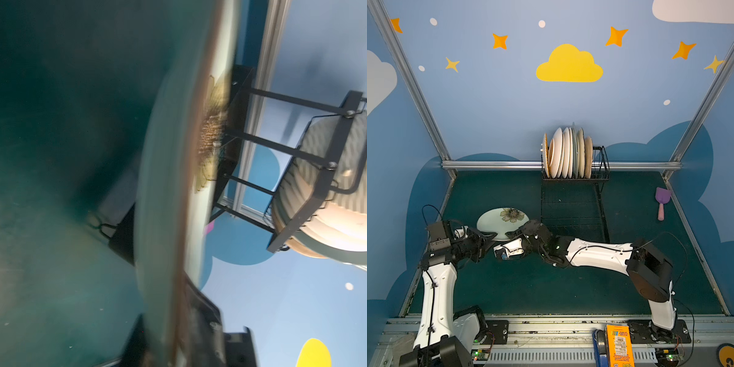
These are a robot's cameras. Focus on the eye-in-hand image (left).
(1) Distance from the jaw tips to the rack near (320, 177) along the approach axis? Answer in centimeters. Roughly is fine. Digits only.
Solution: 20
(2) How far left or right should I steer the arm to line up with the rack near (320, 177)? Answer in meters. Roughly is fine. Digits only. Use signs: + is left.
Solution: -0.21
